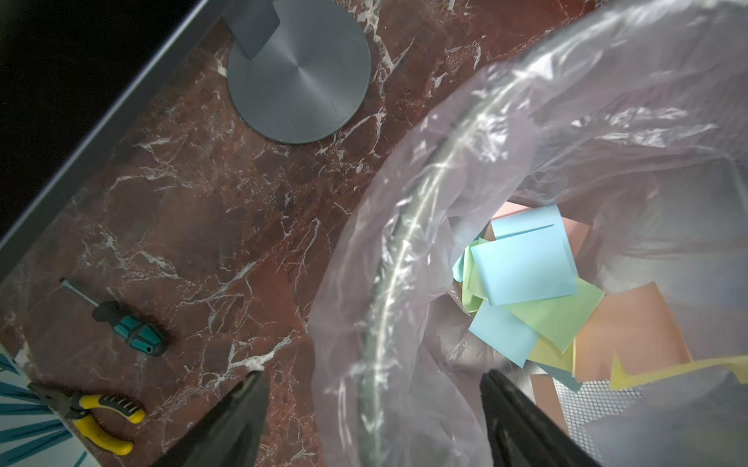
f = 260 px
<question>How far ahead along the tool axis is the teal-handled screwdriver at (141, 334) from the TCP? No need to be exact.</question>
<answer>17 cm</answer>
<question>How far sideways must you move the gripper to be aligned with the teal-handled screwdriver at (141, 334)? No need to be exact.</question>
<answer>left by 29 cm</answer>
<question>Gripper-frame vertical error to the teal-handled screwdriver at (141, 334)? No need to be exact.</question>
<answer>down by 16 cm</answer>
